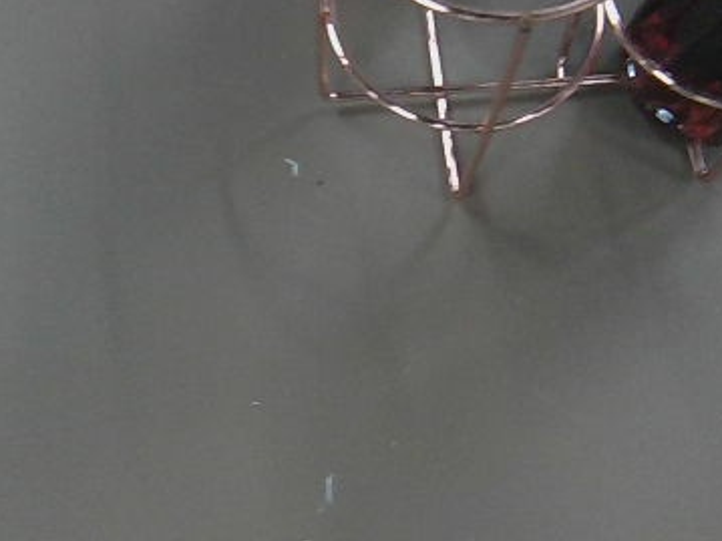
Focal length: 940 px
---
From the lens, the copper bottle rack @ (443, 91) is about 349mm away.
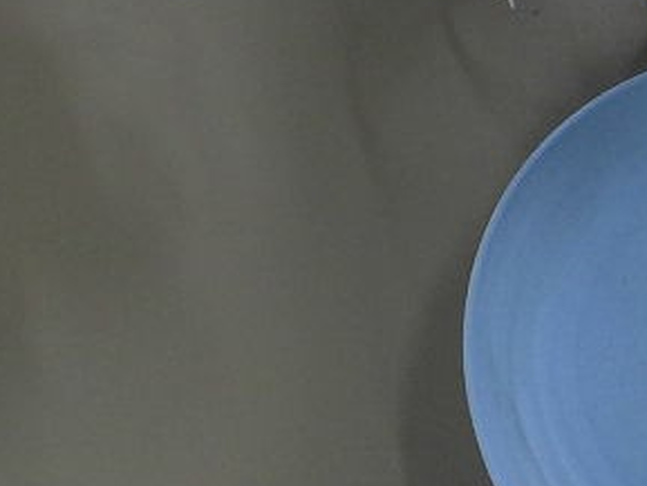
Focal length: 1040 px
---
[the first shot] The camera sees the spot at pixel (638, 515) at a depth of 305mm.
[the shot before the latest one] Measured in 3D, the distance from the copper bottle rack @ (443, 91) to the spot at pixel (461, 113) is 11mm.
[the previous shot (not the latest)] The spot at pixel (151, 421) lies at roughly 308mm from the camera.
